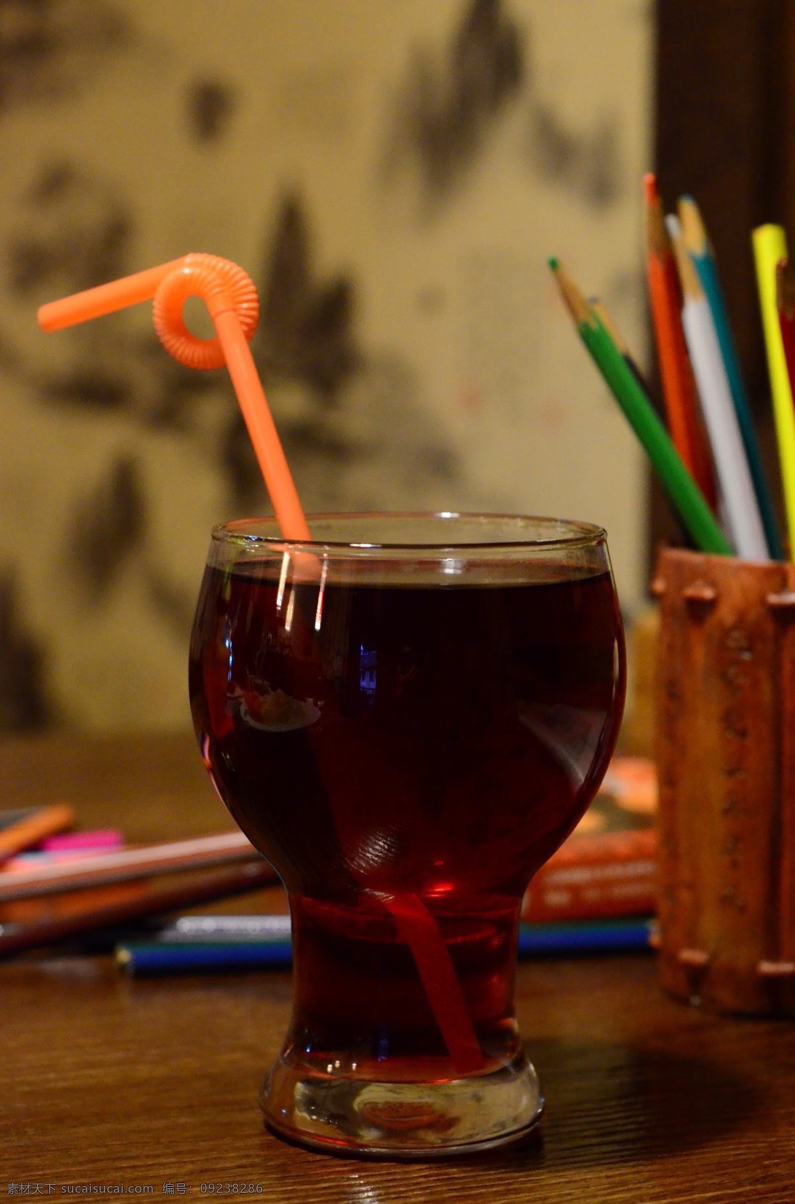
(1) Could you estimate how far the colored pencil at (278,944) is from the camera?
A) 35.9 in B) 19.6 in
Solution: B) 19.6 in
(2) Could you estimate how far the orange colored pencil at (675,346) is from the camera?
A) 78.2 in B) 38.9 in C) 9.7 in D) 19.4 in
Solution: D) 19.4 in
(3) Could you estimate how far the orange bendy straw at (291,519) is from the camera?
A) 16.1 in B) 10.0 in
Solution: A) 16.1 in
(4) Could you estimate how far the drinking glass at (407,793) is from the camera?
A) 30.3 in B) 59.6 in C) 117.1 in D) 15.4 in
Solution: D) 15.4 in
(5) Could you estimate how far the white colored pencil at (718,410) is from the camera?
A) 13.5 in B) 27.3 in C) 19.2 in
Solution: C) 19.2 in
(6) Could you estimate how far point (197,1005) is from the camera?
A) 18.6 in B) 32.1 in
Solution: A) 18.6 in
